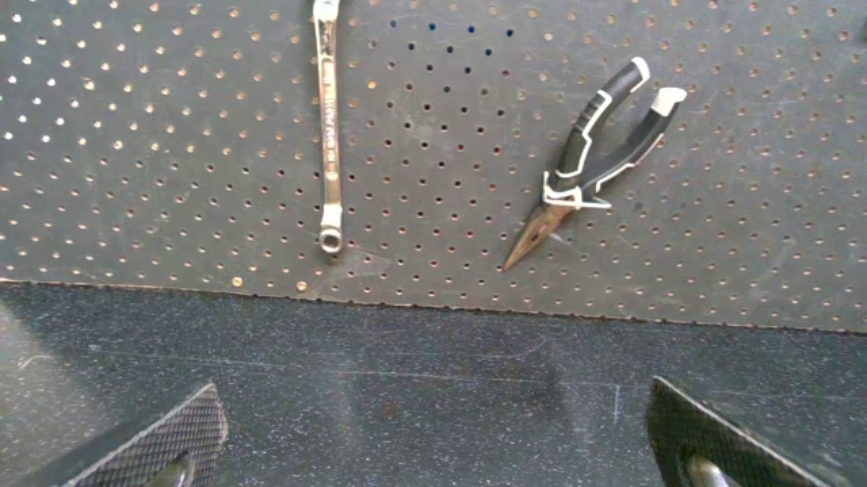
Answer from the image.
- Distance of the pliers from the gripper fingertips?
A) 12.4 cm B) 26.7 cm C) 57.7 cm
- B
- quick check: the pegboard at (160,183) left or right of the tool tip
A) left B) right
- A
- Am I supposed to move up or down in my camera frame to point at the shiny steel wrench?
A) up B) down
- A
- Forward distance along the tool axis, fingertips to the pegboard?
A) 11.2 cm B) 15.9 cm C) 7.8 cm D) 22.6 cm
- D
- Distance the end effector must still advance to draw level with the shiny steel wrench?
A) 41.5 cm B) 23.7 cm
- B
